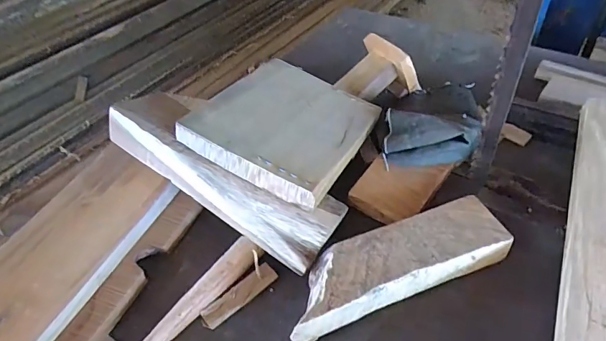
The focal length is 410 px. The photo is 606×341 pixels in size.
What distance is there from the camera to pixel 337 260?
0.332 m

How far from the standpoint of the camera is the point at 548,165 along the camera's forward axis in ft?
1.434

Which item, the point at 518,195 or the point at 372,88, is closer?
the point at 518,195

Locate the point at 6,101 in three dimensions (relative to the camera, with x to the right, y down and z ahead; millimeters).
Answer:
(-806, -187, 1115)

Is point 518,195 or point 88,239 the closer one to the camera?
point 88,239

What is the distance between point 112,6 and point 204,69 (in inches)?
13.93

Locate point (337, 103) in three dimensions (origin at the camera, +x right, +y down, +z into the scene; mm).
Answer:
(37, -73, 444)

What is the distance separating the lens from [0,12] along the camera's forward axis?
1.095 meters

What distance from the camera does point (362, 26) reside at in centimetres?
70.9

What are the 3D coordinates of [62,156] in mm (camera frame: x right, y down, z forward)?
(-682, -40, 1164)

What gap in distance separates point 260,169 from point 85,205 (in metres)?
0.186

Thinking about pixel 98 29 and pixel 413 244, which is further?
pixel 98 29

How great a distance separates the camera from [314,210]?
1.140 feet

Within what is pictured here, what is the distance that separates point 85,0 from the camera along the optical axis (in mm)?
1210

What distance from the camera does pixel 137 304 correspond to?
35.3cm

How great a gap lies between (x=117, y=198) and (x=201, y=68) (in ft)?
3.830

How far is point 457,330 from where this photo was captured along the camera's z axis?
316mm

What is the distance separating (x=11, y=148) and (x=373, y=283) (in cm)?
116.6

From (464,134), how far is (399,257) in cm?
13.2

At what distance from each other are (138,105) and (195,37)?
1.148 metres

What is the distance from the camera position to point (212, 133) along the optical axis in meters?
0.360

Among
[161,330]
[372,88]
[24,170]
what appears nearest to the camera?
[161,330]

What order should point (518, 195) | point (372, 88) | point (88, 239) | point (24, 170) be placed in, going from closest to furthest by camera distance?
point (88, 239), point (518, 195), point (372, 88), point (24, 170)
